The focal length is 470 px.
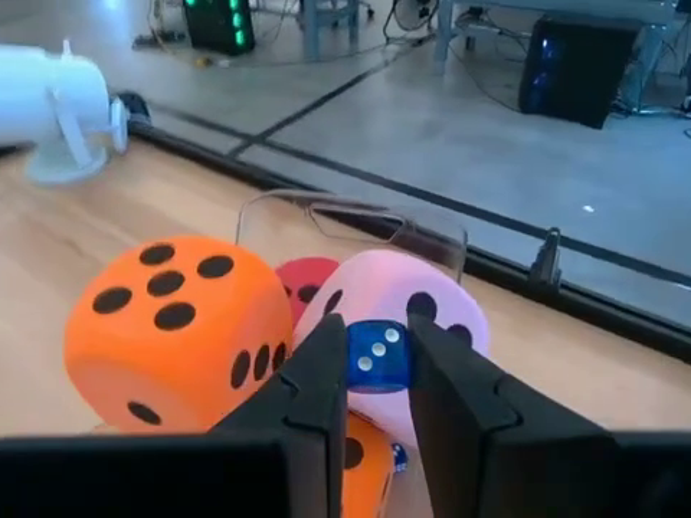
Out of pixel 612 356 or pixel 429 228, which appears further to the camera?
pixel 429 228

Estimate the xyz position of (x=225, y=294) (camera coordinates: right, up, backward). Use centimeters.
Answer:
(-5.2, -1.5, -20.0)

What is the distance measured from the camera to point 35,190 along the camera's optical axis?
1.862ft

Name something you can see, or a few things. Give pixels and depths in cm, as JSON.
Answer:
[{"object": "tiny blue die", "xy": [379, 357], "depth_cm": 9.7}]

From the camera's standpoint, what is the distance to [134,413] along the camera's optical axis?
0.678 feet

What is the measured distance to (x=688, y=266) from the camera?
5.585 feet

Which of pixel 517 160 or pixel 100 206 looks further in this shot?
pixel 517 160

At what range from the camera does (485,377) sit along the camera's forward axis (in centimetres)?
7.5

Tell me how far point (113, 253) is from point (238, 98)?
2519 millimetres

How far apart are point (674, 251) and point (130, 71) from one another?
323.6 cm

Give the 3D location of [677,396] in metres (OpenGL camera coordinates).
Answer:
(0.241, -0.100, -0.344)

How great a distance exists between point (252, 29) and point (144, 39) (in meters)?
0.897

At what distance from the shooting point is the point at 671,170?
2.190m

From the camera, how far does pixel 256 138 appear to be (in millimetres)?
2391

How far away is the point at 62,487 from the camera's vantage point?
3.5 centimetres

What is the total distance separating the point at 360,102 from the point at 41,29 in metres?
2.939

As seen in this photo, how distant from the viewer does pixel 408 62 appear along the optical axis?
126.97 inches
